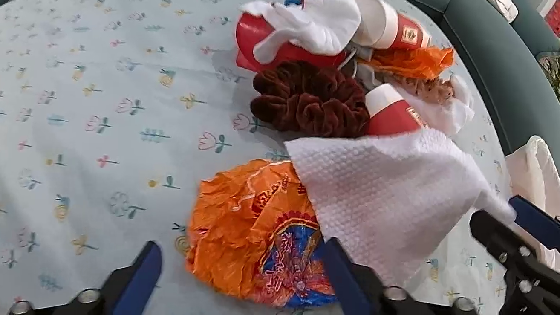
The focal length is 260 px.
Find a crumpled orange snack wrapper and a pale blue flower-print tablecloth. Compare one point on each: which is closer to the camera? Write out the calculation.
Crumpled orange snack wrapper: pixel (257, 230), depth ≈ 13.8 cm
Pale blue flower-print tablecloth: pixel (69, 132), depth ≈ 18.3 cm
Depths: 13.8 < 18.3
Closer: crumpled orange snack wrapper
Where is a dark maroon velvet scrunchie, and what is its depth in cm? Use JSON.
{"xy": [307, 99], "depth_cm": 17.4}
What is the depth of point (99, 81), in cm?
20.5
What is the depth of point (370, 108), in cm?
17.8
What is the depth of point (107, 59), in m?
0.216
